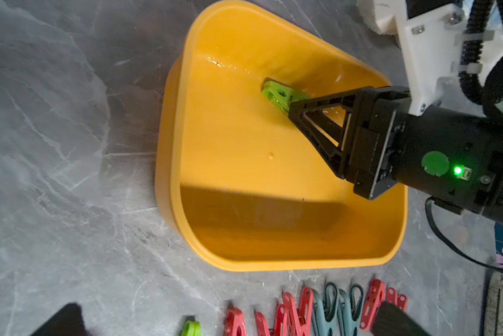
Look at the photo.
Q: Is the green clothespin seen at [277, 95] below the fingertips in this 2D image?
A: No
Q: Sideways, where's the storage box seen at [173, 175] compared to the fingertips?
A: 0.032 metres to the left
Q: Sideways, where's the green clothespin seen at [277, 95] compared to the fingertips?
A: 0.037 metres to the right
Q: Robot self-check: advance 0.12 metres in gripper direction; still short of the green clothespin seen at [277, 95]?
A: Yes
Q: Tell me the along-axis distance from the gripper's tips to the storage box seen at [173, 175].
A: ~0.069 metres
